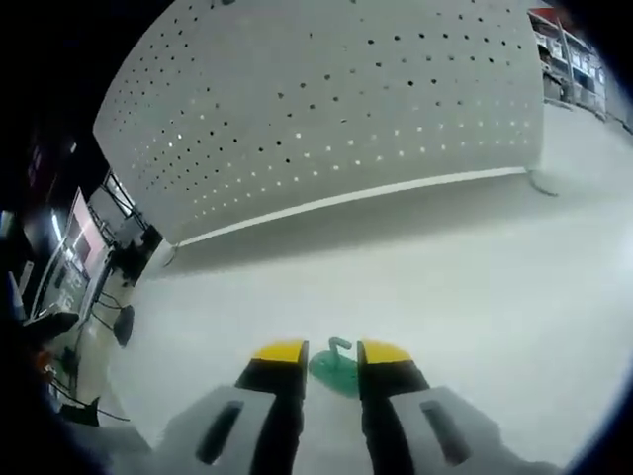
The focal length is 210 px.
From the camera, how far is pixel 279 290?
0.660ft

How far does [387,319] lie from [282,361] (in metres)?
0.090

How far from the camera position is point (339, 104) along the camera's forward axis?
17.5 centimetres

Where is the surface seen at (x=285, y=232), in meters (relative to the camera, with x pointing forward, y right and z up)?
(0.266, -0.058, 0.014)

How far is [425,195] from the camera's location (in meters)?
0.221

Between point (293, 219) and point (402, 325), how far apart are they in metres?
0.197

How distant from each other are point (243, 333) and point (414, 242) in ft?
0.606

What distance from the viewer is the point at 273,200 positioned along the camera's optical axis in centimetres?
27.3

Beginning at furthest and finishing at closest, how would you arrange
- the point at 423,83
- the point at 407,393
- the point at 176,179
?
the point at 176,179 → the point at 423,83 → the point at 407,393

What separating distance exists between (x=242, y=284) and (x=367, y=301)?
0.481 ft

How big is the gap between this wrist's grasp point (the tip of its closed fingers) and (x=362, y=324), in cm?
2.6

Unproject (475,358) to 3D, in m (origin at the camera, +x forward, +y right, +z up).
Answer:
(0.097, 0.096, -0.077)

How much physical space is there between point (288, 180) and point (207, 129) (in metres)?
0.128

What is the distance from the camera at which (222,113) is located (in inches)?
7.17

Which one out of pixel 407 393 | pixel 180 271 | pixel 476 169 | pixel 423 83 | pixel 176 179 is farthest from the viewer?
pixel 180 271

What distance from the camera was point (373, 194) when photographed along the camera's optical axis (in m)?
0.251

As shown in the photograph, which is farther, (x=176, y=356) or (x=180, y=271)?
(x=180, y=271)

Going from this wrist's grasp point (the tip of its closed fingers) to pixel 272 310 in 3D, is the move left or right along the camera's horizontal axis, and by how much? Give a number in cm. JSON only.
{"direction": "left", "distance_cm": 6.6}

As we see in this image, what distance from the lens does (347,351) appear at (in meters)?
0.137

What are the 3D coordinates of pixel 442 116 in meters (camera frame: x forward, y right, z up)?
(0.166, 0.118, 0.132)

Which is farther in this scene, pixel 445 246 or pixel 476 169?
pixel 476 169

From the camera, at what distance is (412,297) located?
0.149 meters

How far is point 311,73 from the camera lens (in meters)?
0.152

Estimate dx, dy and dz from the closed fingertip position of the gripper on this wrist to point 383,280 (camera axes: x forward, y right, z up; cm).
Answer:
(4.2, 3.3, 2.4)

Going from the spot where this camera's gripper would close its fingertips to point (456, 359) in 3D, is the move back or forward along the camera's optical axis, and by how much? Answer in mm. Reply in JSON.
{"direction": "back", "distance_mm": 24}

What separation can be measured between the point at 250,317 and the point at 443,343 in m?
0.173

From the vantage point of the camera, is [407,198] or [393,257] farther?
[407,198]
